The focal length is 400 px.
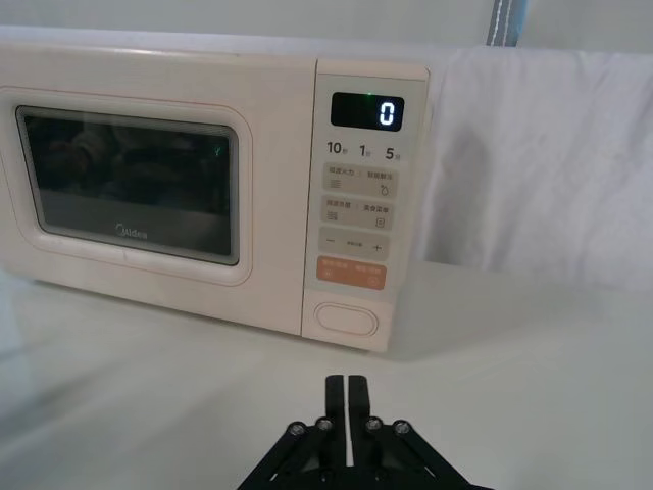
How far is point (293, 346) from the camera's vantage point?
1.266 feet

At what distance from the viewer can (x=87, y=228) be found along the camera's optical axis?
0.40 metres

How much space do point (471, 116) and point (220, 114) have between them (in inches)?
16.43

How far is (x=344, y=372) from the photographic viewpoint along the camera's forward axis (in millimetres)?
358

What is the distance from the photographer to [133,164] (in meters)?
0.36

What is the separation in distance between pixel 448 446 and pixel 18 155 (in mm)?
451

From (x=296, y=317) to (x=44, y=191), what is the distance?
27.7 centimetres

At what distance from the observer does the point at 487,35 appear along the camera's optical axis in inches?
25.71

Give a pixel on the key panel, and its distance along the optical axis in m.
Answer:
[355,219], 0.321 m

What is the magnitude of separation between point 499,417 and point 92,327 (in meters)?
0.38

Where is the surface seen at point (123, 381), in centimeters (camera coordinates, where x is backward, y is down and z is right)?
(-32.6, 10.9, -16.5)

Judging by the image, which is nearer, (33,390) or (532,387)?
(33,390)

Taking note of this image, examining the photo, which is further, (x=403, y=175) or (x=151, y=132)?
(x=151, y=132)

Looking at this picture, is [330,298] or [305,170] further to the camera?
[330,298]

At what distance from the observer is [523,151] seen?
59.3 centimetres

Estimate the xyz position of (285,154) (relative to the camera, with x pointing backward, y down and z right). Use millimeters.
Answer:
(-317, -73, -32)

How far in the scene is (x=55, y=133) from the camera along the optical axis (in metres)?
0.36

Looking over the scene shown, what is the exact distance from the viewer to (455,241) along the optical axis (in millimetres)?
661

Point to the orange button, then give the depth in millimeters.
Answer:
[351,274], 340 millimeters
